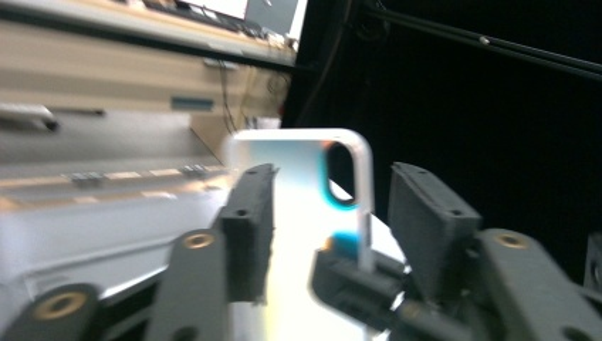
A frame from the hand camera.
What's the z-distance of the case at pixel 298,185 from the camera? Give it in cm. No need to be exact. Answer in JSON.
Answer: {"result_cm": 15}
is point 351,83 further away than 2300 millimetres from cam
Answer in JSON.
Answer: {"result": false}
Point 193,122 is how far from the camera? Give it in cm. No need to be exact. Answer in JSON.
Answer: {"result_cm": 212}
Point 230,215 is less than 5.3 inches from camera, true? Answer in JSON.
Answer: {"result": true}
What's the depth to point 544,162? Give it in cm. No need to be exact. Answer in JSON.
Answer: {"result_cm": 91}
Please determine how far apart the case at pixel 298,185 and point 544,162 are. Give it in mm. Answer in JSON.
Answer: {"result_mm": 1051}
